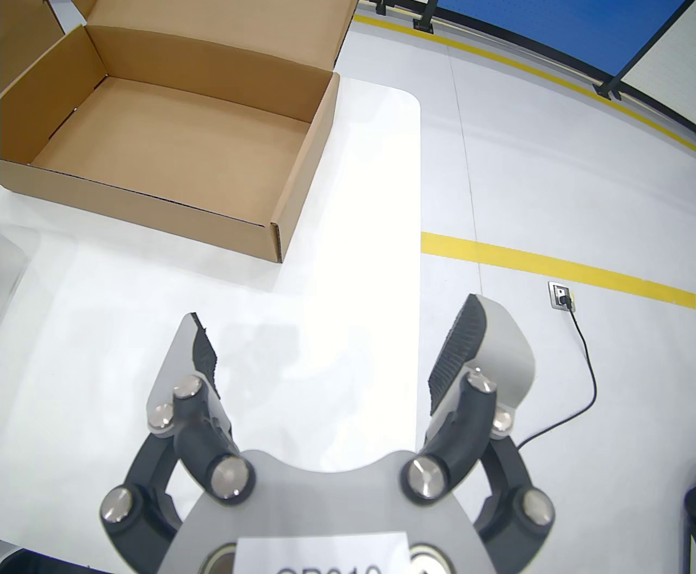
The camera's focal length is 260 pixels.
> Pixel (162, 117) or pixel (190, 427): which one is farther away from the camera?
pixel (162, 117)
> Pixel (514, 37) from pixel (545, 84), distance in millimetres?
400
> For the log: distance between pixel (199, 289) and pixel (409, 304) in millimetres?
206
